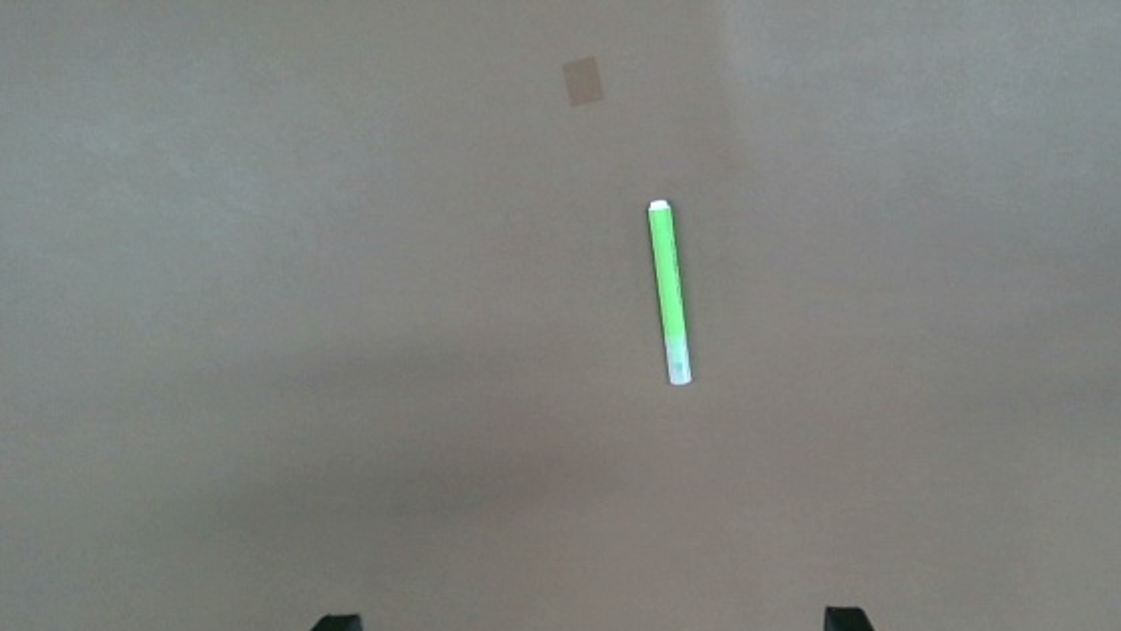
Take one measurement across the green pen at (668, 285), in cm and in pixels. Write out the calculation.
True size ≈ 13.4 cm
Edge pixels: (658, 200), (680, 383)
Size in pixels = √((680 − 658)² + (383 − 200)²) = 184 px
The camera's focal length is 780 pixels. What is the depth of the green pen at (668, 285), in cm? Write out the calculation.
Depth = focal length × true size ÷ size in pixels = 780 × 13.4 ÷ 184 = 56.8 cm
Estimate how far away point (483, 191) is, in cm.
55.3
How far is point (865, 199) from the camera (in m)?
0.549
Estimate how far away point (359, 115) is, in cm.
54.5
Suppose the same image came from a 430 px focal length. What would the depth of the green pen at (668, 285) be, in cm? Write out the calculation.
Depth = focal length × true size ÷ size in pixels = 430 × 13.4 ÷ 184 = 31.3 cm
